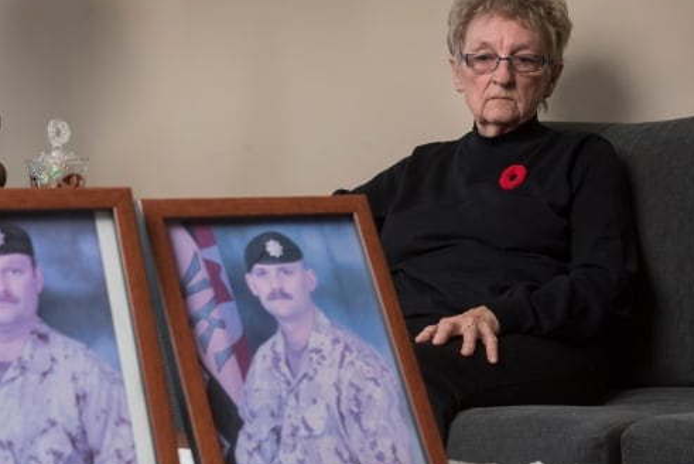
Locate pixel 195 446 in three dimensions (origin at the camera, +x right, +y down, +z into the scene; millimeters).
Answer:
(-114, 161, 976)

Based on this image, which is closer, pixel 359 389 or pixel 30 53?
pixel 359 389

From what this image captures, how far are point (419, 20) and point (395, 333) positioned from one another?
1.86 meters

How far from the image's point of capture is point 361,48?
298cm

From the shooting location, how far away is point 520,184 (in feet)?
7.64

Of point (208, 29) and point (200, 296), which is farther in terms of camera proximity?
point (208, 29)

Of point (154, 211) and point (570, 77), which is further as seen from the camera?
point (570, 77)

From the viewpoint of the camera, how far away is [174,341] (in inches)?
39.3

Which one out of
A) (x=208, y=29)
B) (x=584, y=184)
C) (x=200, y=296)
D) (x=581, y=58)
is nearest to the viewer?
(x=200, y=296)

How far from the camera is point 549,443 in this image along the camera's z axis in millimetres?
1769

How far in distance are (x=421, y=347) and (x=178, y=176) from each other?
1.43m

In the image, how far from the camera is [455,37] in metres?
2.49

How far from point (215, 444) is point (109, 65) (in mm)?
2526

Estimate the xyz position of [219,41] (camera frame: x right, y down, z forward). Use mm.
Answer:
(-310, -463, 3182)

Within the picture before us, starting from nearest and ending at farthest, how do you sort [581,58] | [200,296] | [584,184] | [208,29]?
[200,296] → [584,184] → [581,58] → [208,29]

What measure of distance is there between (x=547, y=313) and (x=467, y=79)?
550mm

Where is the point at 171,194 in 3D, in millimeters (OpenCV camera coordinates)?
(-438, -94, 3252)

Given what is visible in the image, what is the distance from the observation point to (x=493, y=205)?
7.58 feet

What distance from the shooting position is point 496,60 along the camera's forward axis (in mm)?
2405

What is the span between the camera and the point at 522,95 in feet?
7.85

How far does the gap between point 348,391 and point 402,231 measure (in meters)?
1.33

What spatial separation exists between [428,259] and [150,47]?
4.19 ft

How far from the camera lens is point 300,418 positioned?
103 cm
